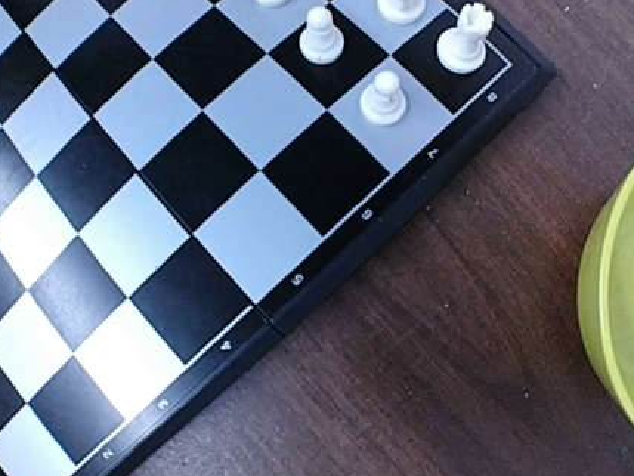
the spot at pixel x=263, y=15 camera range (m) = 0.18
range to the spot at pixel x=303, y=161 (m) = 0.17
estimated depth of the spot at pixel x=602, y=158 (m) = 0.18
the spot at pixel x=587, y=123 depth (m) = 0.18
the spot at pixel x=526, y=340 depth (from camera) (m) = 0.18
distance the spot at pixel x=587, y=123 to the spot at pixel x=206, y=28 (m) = 0.16
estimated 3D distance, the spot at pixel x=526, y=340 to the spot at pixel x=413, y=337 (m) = 0.04
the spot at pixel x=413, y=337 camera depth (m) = 0.18
